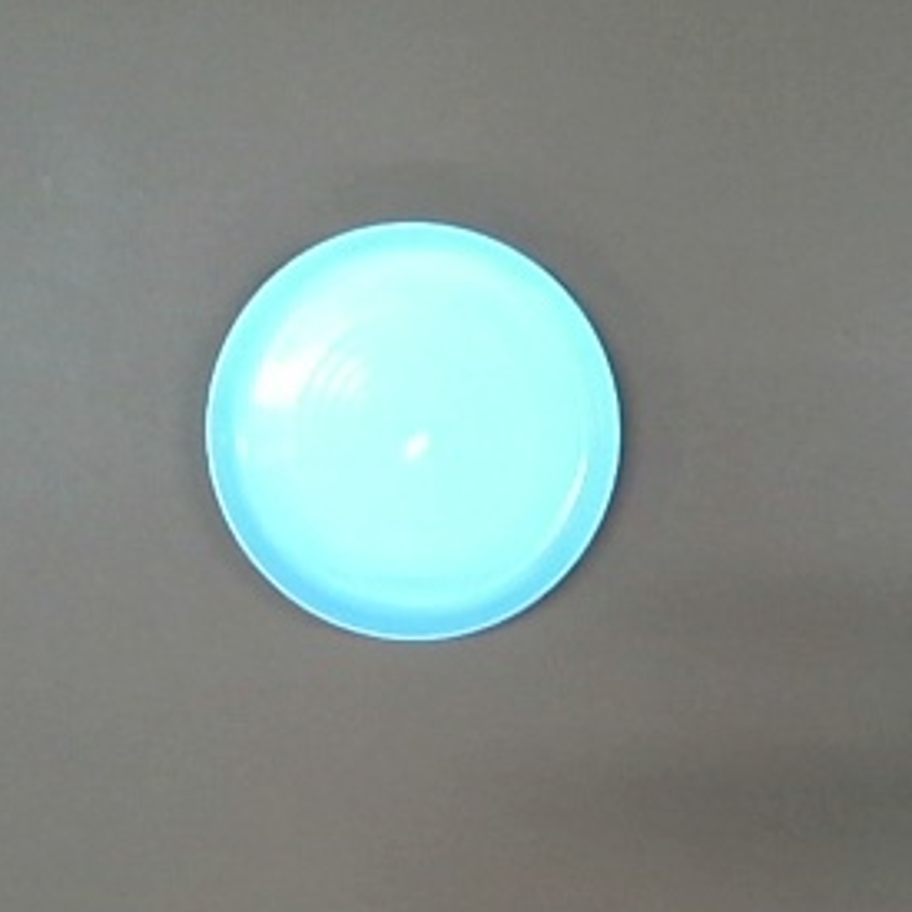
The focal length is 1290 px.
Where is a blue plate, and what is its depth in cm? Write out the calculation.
Pixel: (416, 429)
Edge pixels: (210, 380), (615, 482)
Size in pixels = √((615 - 210)² + (482 - 380)²) = 418 px
Real size ≈ 19.0 cm
Distance = focal length × real size / size in pixels = 1290 × 19.0 / 418 = 58.6 cm
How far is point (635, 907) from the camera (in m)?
0.635
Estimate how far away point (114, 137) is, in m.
0.577
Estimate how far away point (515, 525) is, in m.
0.599
